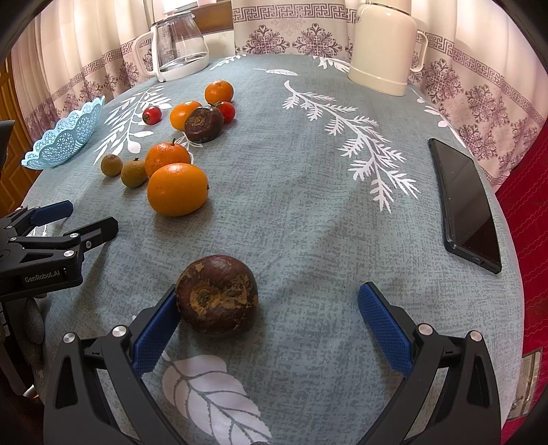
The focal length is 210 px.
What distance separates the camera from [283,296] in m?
0.108

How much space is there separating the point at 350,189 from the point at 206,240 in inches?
4.33

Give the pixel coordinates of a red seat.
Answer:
(527, 219)

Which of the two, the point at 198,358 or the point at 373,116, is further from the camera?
the point at 373,116

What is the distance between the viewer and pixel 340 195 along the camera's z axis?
0.490ft

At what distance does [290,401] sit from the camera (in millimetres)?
75

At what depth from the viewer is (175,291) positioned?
9.2 cm

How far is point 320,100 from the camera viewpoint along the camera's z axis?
24.6 centimetres

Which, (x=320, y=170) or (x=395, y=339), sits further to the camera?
(x=320, y=170)

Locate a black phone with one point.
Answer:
[467,205]

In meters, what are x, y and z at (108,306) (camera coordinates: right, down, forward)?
(-0.108, 0.054, 0.101)

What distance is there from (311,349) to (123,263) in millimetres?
132

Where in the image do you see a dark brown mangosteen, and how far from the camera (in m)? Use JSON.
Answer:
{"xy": [218, 294], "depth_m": 0.087}

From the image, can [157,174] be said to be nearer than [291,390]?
No

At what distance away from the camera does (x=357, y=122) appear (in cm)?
21.3

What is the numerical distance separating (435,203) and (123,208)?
272mm

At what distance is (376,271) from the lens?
4.50 inches

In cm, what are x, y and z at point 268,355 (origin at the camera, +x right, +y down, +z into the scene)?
(-0.2, 6.4, 9.0)

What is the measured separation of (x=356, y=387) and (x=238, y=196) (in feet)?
0.469

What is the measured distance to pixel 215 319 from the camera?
0.270 feet
